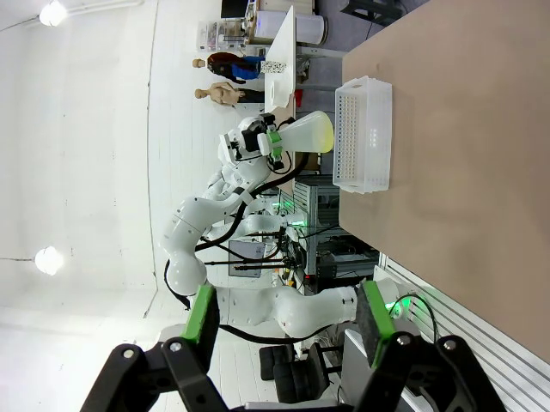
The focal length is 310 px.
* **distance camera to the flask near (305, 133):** 0.70 meters.
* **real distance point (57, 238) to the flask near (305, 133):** 5.45 meters.
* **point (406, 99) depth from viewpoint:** 0.64 meters.
